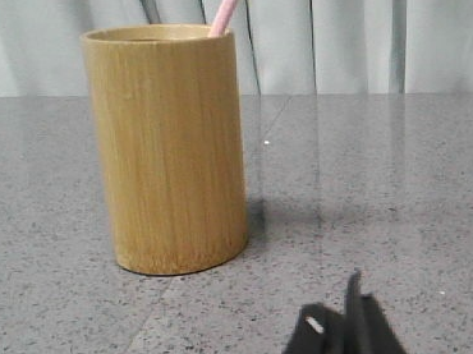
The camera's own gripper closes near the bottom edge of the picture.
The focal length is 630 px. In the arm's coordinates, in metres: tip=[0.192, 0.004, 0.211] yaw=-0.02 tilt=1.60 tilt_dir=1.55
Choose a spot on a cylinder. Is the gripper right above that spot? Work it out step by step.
Cylinder: at (170, 146)
Going straight down, the gripper lands: below the picture
Error right in the picture ≈ -0.090 m
Error up in the picture ≈ 0.215 m
Picture right, in the arm's axes = (cos(yaw), sin(yaw)) = (cos(-0.02), sin(-0.02)) = (1.000, -0.020)
Picture up, in the arm's axes = (-sin(yaw), cos(yaw)) = (0.020, 1.000)
Move = error right × picture right + error up × picture up = -0.090 × (1.000, -0.020) + 0.215 × (0.020, 1.000) = (-0.086, 0.217) m
New position = tip + move = (0.192, 0.004) + (-0.086, 0.217) = (0.106, 0.221) m
Distance to move = √((-0.086)² + 0.217²) = 0.233 m
Lined up (within 0.02 m)? 0.233 ≥ 0.02, so no
